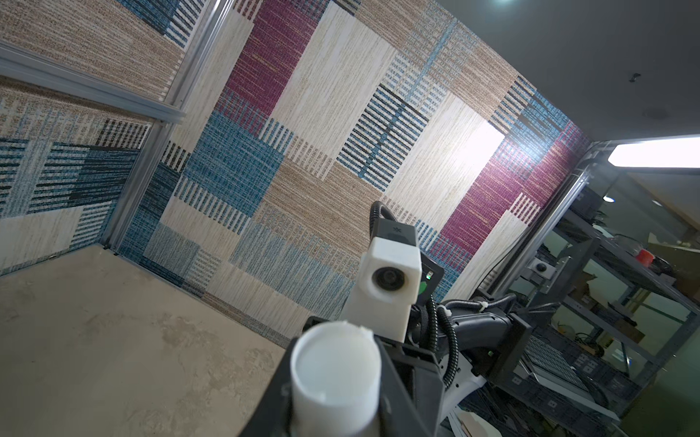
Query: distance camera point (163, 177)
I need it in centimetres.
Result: 67 cm.
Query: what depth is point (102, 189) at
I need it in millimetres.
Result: 583 mm.
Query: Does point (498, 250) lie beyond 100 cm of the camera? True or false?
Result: False.
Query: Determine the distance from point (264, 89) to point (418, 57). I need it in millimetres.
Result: 399 mm.
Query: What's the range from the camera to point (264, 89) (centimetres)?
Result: 63 cm.
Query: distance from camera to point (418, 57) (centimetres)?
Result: 62 cm.
